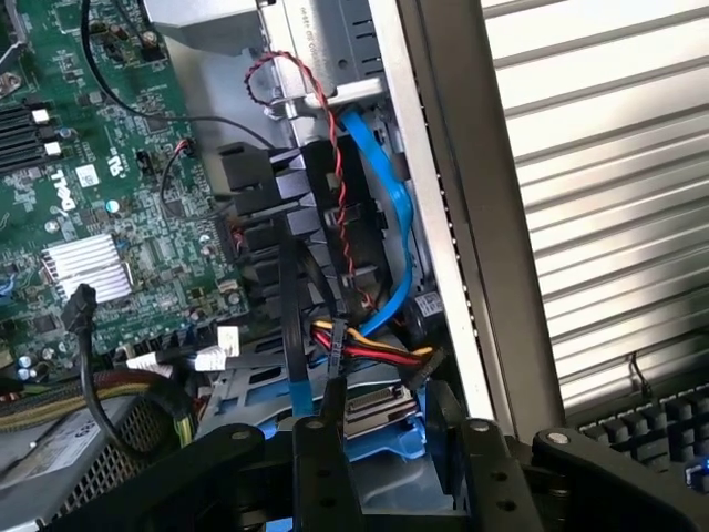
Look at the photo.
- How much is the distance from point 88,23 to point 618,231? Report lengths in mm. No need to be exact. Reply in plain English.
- The distance is about 441 mm.
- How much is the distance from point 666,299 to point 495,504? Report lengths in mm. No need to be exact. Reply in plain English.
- The distance is about 431 mm.
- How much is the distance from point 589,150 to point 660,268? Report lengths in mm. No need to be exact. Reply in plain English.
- The distance is about 134 mm.
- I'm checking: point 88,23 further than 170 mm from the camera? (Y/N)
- Y.
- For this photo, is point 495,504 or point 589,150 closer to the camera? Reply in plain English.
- Point 495,504 is closer to the camera.
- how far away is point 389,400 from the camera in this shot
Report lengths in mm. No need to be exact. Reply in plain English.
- The depth is 206 mm.
